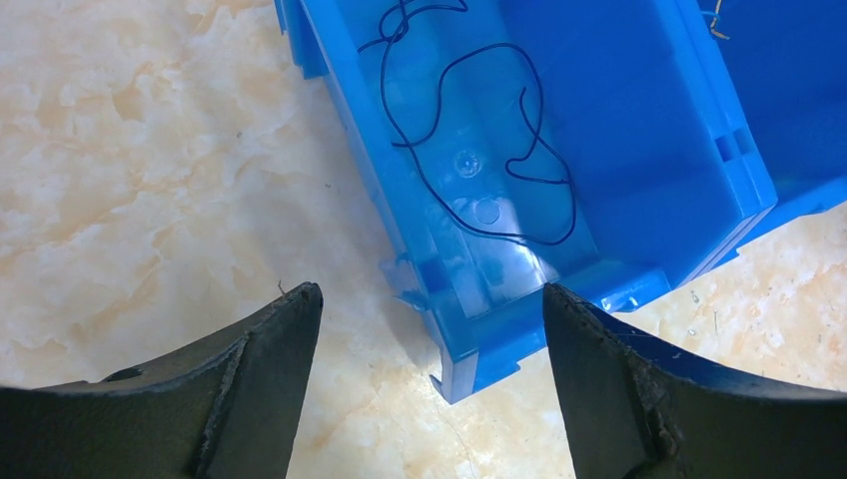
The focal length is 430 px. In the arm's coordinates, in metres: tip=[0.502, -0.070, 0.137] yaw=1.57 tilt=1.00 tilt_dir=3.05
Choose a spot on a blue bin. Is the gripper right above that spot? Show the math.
Blue bin: at (645, 129)
Spot straight below the gripper: (428, 295)
Gap right in the picture: about 0.113 m
Gap up in the picture: about 0.082 m
Picture right, in the arm's axes = (cos(yaw), sin(yaw)) = (cos(1.57), sin(1.57)) = (0.001, 1.000)
Picture up, in the arm's axes = (-sin(yaw), cos(yaw)) = (-1.000, 0.001)
Move = gap right * picture right + gap up * picture up = 0.113 * (0.001, 1.000) + 0.082 * (-1.000, 0.001) = (-0.082, 0.113) m
Target = tip + move = (0.502, -0.070) + (-0.082, 0.113) = (0.420, 0.043) m
Distance to move = sqrt((-0.082)^2 + 0.113^2) = 0.140 m
Lined up (within 0.02 m)? 0.140 >= 0.02, so no
